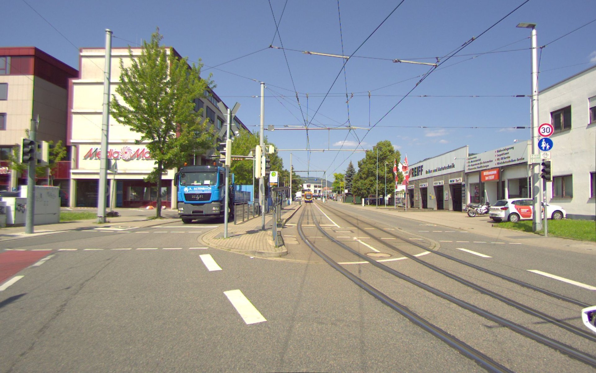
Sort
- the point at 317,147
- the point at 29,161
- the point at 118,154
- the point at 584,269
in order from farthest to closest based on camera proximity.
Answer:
1. the point at 118,154
2. the point at 317,147
3. the point at 29,161
4. the point at 584,269

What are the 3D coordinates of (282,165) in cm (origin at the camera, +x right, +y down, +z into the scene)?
(-367, -457, 6173)

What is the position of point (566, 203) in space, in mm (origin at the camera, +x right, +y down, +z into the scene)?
(16970, 925, 19462)

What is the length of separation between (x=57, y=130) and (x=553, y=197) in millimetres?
53955

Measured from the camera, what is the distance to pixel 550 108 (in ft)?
68.5

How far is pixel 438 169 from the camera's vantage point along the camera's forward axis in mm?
38182

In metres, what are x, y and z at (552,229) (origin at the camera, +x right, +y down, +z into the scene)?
(11.12, 1.74, 13.48)

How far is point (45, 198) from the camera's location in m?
13.7

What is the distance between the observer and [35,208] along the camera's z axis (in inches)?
520

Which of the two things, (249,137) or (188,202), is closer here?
(188,202)

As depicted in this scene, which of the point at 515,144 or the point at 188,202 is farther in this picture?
the point at 515,144

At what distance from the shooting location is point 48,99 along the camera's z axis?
129 feet

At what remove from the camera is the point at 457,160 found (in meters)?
33.4

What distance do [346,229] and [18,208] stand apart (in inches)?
540

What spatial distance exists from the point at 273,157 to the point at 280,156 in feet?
21.1

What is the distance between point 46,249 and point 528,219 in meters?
20.8

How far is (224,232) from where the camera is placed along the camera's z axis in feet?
34.6

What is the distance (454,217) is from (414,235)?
39.4 ft

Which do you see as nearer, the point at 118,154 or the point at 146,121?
the point at 146,121

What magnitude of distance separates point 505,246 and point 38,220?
18.5 metres

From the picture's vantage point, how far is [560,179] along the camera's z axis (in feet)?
66.0

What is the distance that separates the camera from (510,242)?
10931mm

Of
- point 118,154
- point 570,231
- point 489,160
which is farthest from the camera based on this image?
point 118,154
